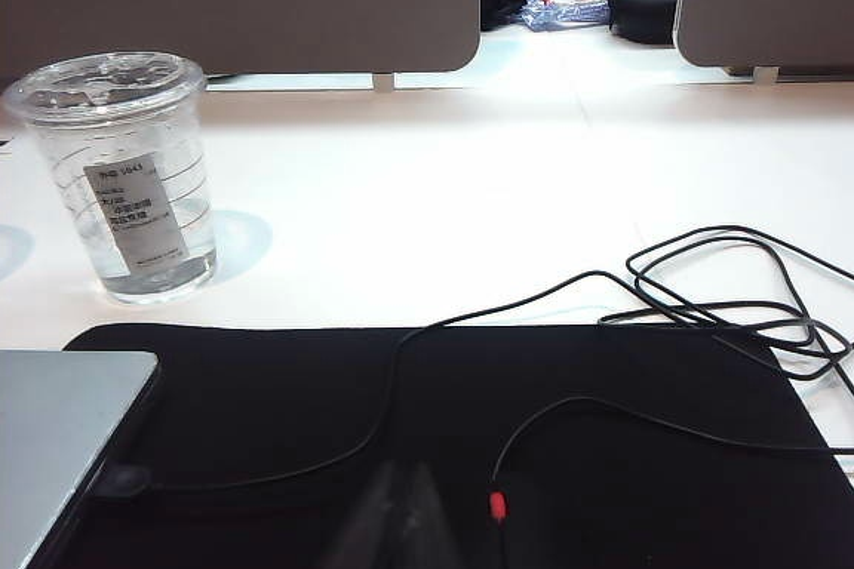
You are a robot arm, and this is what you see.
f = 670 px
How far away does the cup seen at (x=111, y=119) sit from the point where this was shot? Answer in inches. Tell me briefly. Along the camera's viewing axis, the cup seen at (x=111, y=119) is 13.0 inches out.
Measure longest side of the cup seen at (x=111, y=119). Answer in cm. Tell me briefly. End to end, the cup seen at (x=111, y=119) spans about 13.8 centimetres.
